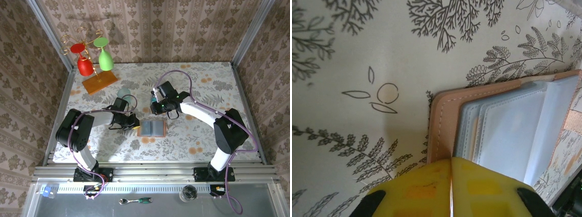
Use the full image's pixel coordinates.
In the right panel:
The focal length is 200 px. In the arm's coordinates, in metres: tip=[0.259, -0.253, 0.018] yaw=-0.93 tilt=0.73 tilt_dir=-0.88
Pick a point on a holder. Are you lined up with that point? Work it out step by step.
Holder: pixel (511, 125)
Going straight down, the gripper lands at: (445, 163)
Gap right in the picture ≈ 0.037 m
Gap up in the picture ≈ 0.010 m
Picture right, in the arm's axes = (cos(yaw), sin(yaw)) = (cos(-0.93), sin(-0.93)) = (0.598, -0.802)
Picture up, in the arm's axes = (-sin(yaw), cos(yaw)) = (0.802, 0.598)
Move = gap right × picture right + gap up × picture up = 0.037 × (0.598, -0.802) + 0.010 × (0.802, 0.598) = (0.030, -0.024) m
New position = tip + move = (0.259, -0.253) + (0.030, -0.024) = (0.289, -0.277) m
Length of the move = √(0.030² + (-0.024)²) = 0.038 m
Lined up (within 0.02 m)? 0.038 ≥ 0.02, so no
